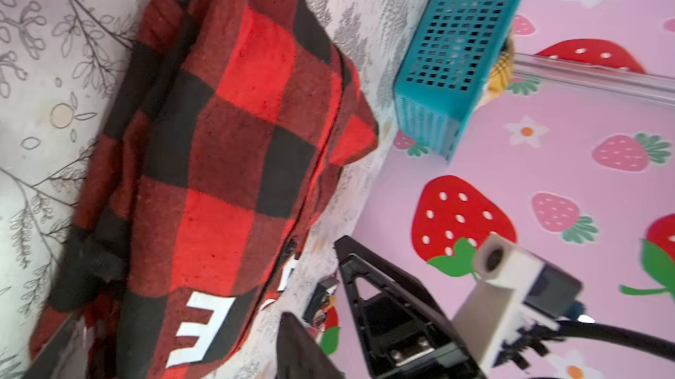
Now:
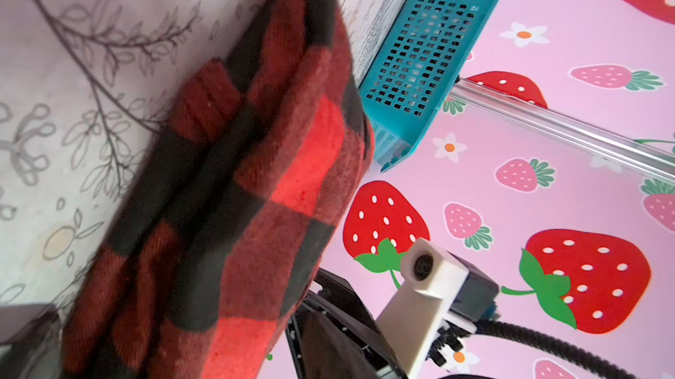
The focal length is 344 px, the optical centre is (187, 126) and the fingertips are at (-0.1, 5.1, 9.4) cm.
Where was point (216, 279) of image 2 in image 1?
[183, 156]
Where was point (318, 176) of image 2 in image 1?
[277, 88]
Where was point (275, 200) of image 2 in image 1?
[232, 99]
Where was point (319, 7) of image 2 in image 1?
out of view
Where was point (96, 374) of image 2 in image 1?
[98, 227]
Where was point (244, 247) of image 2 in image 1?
[210, 140]
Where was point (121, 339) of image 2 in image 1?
[115, 201]
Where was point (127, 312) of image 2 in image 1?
[118, 183]
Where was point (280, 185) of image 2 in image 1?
[228, 80]
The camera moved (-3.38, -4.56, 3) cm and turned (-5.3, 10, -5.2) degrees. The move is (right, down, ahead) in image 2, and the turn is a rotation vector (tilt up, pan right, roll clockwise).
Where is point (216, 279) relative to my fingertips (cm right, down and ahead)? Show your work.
Match in image 1: (183, 156)
Lens distortion: small
Without the rotation = (183, 156) rotated by (5.3, -10, 5.2) degrees = (121, 121)
Disparity in y = 121 - 279 = -158 px
Pixels from centre = 121 - 126 = -5 px
Depth = (focal length * move down - pixels from centre * move ahead) / disparity = (344 * (-4.56) - (-5) * 3) / (-158) = (-1568.64 - (-15)) / (-158) = -1553.64 / (-158) = 9.8 cm
Right of the camera: about 0.8 cm
Down from the camera: about 4.1 cm
Offset = (right, down, depth) - fingertips = (0.8, 4.1, 9.8) - (-0.1, 5.1, 9.4) = (0.9, -1.0, 0.4) cm
Between the fingers? maybe
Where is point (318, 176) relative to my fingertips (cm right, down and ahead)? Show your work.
Match in image 1: (277, 88)
Lens distortion: small
Without the rotation = (277, 88) rotated by (5.3, -10, 5.2) degrees = (220, 63)
Disparity in y = 63 - 176 = -113 px
Pixels from centre = 63 - 126 = -63 px
Depth = (focal length * move down - pixels from centre * move ahead) / disparity = (344 * (-4.56) - (-63) * 3) / (-113) = (-1568.64 - (-189)) / (-113) = -1379.64 / (-113) = 12.2 cm
Right of the camera = (x - centre x) * depth / focal length = (318 - 187) * 12.2 / 344 = 4.6 cm
Down from the camera = (y - centre y) * depth / focal length = (176 - 126) * 12.2 / 344 = 1.8 cm
Offset = (right, down, depth) - fingertips = (4.6, 1.8, 12.2) - (-0.1, 5.1, 9.4) = (4.7, -3.3, 2.8) cm
Between the fingers? no
